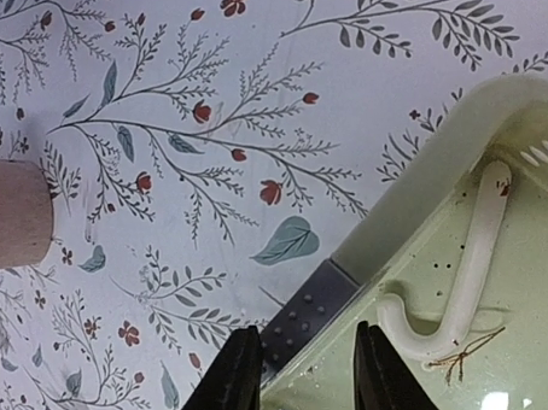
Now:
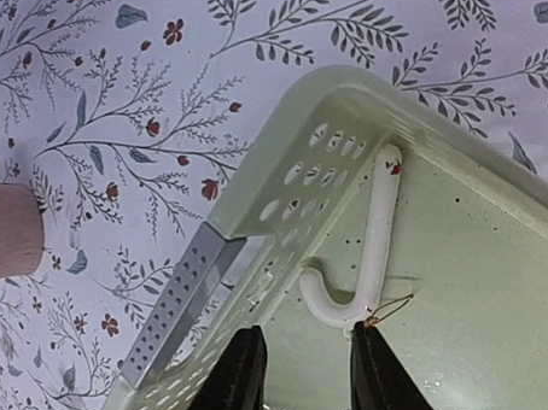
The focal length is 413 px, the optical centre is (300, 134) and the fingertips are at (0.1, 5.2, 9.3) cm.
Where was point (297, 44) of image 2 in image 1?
[391, 32]
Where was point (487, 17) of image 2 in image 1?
out of view
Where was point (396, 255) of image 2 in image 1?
[490, 284]
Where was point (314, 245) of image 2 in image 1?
[397, 267]
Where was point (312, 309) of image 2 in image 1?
[390, 339]
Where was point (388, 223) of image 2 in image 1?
[490, 250]
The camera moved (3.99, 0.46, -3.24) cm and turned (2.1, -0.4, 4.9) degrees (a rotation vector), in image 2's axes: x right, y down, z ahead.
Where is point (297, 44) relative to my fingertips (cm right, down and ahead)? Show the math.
In image 1: (391, 32)
Lens distortion: small
Without the rotation = (391, 32) rotated by (-2.1, 0.4, -4.9) degrees = (385, 40)
Shift in x = 385 − 297 = 88 px
Pixels from centre = 385 − 300 = 85 px
Depth = (focal length × move right − pixels from centre × move ahead) ÷ shift = (413 × 3.99 − 85 × (-3.24)) ÷ 88 = (1647.87 − (-275.4)) ÷ 88 = 1923.27 ÷ 88 = 21.9 cm
Right of the camera ≈ -0.1 cm
Down from the camera ≈ -4.9 cm
From the fingertips = (right, down, depth) − fingertips = (-0.1, -4.9, 21.9) − (0.1, 5.2, 9.3) = (-0.2, -10.1, 12.6) cm
Between the fingers? no
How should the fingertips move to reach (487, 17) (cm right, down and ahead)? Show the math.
In image 1: out of view, so can't triangulate
Estimated depth ≈ 17.8 cm
Right of the camera ≈ 8.9 cm
Down from the camera ≈ -5.6 cm
From the fingertips = (right, down, depth) − fingertips = (8.9, -5.6, 17.8) − (0.1, 5.2, 9.3) = (8.8, -10.8, 8.5) cm
Between the fingers? no
